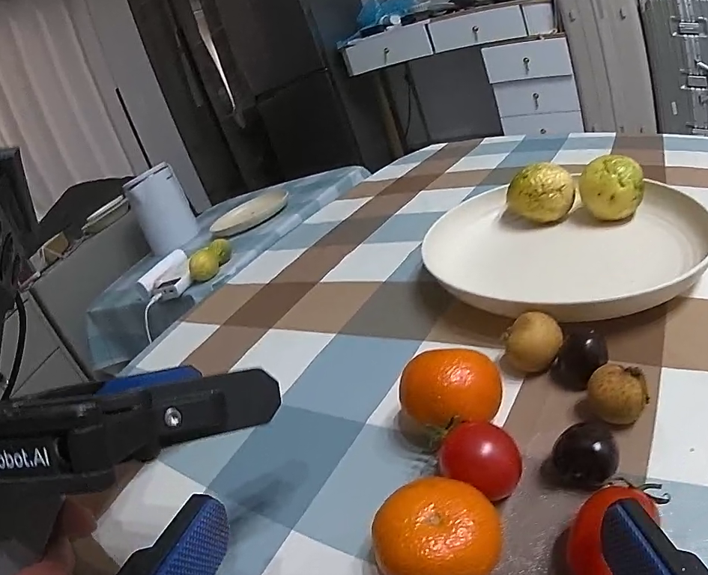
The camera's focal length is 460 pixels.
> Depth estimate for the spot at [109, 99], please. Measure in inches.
119.8
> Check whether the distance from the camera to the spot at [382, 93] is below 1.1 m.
no
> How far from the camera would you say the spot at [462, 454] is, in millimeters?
151
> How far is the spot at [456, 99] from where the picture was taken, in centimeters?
227.4
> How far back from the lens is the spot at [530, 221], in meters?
0.348
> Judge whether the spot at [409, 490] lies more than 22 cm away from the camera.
no
